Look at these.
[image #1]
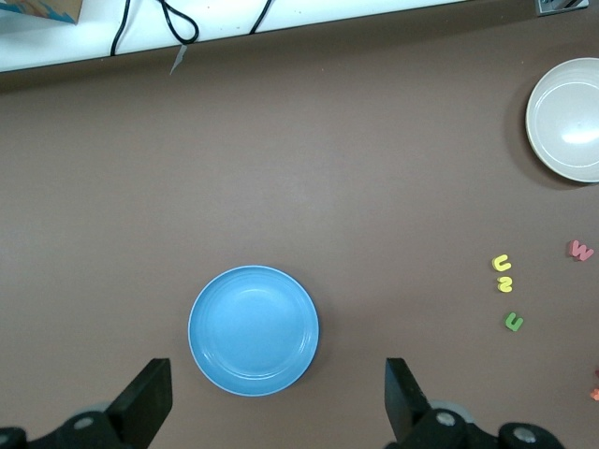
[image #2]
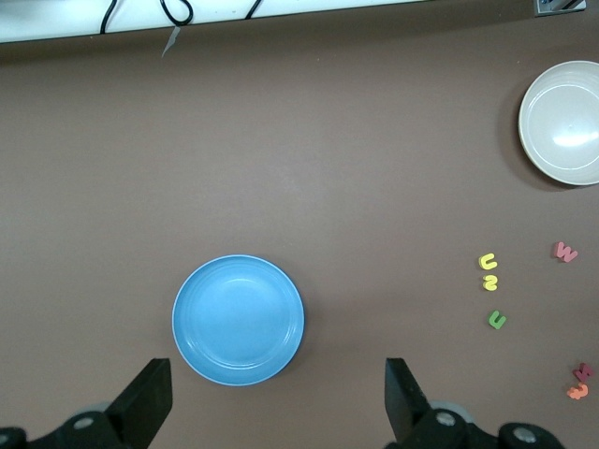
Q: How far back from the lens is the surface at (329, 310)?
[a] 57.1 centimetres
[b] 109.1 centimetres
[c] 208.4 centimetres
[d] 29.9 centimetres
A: [a]
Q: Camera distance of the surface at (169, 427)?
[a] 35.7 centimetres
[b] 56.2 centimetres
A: [b]
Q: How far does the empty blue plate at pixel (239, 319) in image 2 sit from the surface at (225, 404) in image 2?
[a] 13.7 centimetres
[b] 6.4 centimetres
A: [a]
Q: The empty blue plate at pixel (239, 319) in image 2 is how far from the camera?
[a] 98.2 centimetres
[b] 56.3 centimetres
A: [b]
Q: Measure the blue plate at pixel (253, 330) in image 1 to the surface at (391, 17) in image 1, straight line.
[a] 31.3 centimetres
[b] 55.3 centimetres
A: [b]
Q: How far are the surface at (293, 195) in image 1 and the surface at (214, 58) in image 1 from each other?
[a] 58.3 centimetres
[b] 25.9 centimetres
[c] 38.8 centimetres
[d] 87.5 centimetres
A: [b]
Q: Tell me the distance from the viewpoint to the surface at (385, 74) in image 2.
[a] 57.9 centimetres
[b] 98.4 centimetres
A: [a]
